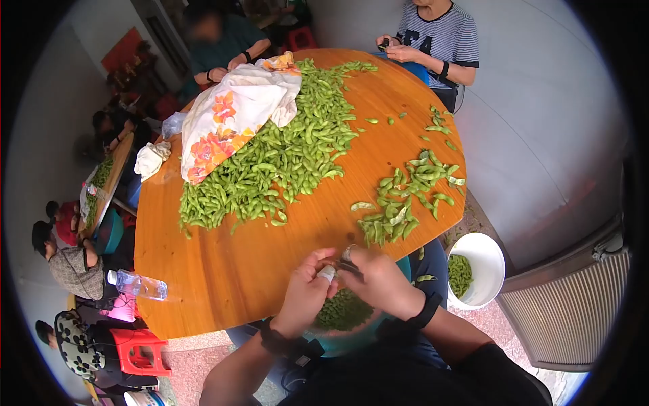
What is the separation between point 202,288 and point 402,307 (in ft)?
1.39

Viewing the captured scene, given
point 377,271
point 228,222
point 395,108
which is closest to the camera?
point 377,271

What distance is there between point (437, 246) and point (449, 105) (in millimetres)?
716

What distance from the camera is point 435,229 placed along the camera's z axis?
14.37 inches

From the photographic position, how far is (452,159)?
41.9 cm

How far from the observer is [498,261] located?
2.123 feet

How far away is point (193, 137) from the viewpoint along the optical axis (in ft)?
1.39

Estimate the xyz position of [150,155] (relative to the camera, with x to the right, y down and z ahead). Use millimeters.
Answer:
(-692, -190, 620)

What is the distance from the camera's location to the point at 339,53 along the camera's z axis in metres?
0.77

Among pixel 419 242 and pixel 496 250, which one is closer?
pixel 419 242

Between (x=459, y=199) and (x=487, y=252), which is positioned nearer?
(x=459, y=199)

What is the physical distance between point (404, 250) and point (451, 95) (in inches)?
32.76

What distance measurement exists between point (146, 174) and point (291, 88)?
2.428ft

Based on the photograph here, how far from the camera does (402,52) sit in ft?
1.94

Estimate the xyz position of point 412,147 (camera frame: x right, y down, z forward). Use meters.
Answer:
(0.221, -0.134, 0.455)

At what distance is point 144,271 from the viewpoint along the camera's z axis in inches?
17.78

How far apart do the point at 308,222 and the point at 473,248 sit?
2.672 ft

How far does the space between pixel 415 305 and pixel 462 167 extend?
34.6 centimetres

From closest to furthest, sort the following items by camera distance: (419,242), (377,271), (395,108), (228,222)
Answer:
(377,271)
(419,242)
(228,222)
(395,108)

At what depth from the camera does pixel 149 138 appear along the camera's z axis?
5.930 ft

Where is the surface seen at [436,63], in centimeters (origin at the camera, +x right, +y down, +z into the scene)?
(46.7, -55.9, 59.8)

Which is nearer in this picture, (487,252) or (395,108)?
(395,108)

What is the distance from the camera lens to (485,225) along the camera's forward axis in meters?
1.08
